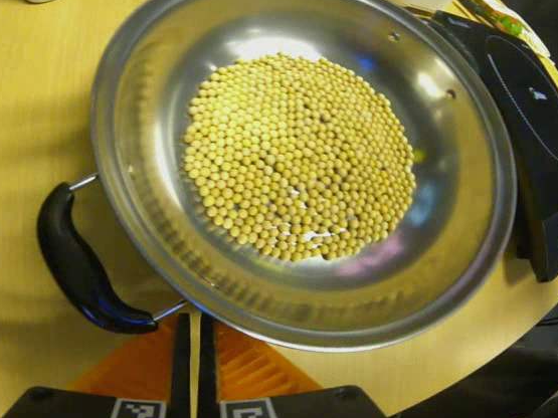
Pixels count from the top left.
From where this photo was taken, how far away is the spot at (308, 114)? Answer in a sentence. The depth is 9.2 inches.
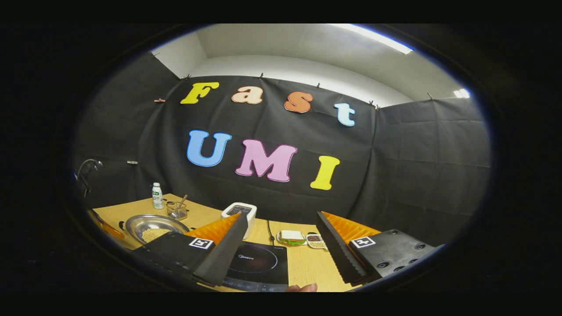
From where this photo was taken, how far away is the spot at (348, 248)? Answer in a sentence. The depth is 2.6 inches.
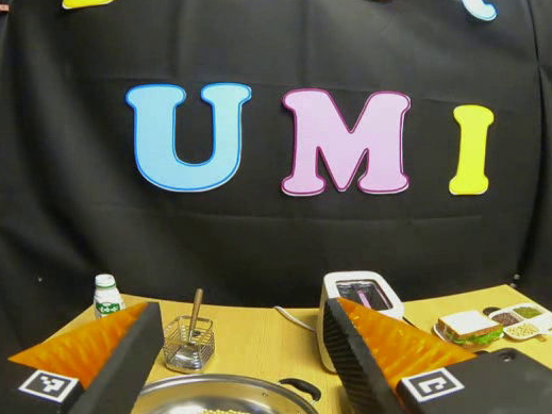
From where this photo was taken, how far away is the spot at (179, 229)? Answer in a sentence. The depth is 35.9 inches.
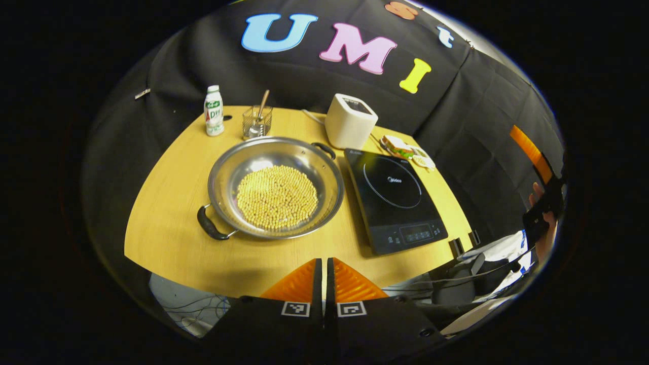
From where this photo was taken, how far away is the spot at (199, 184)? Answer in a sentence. The depth is 12.3 inches.
